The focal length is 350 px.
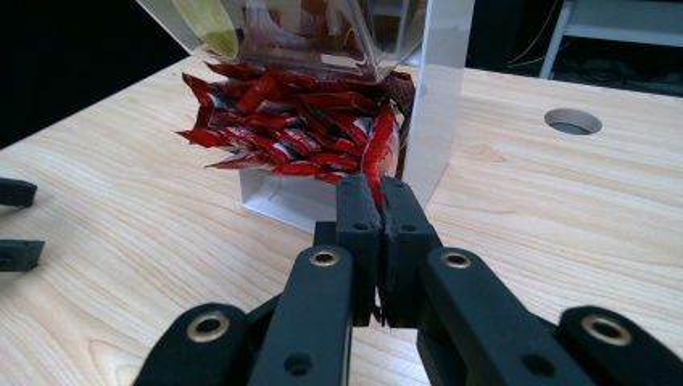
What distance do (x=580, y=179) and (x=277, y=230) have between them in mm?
250

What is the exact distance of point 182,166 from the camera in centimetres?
34.8

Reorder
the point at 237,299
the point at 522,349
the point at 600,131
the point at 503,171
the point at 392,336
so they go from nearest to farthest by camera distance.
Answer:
the point at 522,349, the point at 392,336, the point at 237,299, the point at 503,171, the point at 600,131

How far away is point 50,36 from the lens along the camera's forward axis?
72.8 cm

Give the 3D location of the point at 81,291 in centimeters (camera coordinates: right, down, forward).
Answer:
(-18.5, 7.0, 24.8)

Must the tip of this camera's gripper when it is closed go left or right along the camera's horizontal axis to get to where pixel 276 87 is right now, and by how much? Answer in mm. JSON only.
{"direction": "left", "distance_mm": 40}

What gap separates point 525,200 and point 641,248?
0.076 m

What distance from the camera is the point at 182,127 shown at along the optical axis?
1.327 feet

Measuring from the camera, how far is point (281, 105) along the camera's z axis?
187 mm

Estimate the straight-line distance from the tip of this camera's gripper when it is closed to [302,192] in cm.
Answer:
19.0

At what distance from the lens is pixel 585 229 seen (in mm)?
248

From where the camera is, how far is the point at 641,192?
26.8cm

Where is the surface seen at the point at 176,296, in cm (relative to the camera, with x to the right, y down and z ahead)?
(-11.1, 7.0, 23.7)

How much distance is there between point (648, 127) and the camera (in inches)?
12.84

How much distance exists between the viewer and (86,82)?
79.6 cm

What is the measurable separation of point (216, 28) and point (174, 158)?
22.2 centimetres

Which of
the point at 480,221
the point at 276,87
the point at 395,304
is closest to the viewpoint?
the point at 395,304

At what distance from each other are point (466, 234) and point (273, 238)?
0.144 m

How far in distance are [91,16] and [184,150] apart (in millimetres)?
676

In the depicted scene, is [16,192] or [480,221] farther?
[16,192]

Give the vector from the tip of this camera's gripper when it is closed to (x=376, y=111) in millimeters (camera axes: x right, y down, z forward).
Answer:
(11, -53, 78)

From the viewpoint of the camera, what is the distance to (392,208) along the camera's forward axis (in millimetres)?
90

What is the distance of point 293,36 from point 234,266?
0.168m

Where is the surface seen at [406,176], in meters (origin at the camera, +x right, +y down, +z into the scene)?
(0.039, -0.011, 0.205)

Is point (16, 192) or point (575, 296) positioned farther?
point (16, 192)

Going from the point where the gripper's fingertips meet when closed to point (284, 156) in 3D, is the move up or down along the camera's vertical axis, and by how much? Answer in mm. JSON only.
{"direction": "up", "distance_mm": 28}
